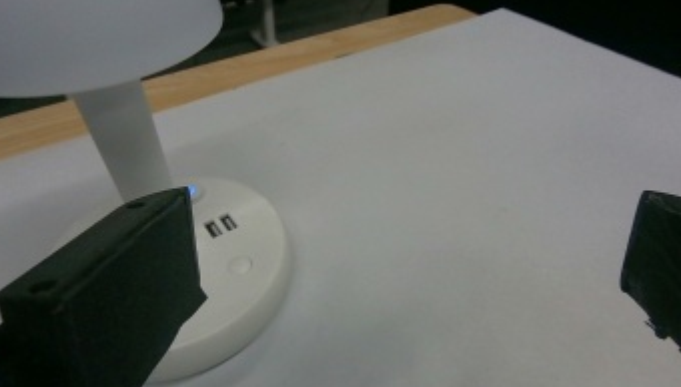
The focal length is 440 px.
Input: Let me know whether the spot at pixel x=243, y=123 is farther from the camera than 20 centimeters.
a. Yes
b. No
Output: a. Yes
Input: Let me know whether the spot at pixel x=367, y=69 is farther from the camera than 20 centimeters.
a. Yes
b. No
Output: a. Yes
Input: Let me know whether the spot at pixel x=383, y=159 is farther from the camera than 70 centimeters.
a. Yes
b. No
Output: b. No
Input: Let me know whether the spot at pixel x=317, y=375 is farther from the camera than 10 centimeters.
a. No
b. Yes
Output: b. Yes
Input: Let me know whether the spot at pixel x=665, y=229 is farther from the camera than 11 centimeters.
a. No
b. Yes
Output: a. No
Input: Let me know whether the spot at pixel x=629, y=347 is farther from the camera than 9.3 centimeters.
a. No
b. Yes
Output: b. Yes
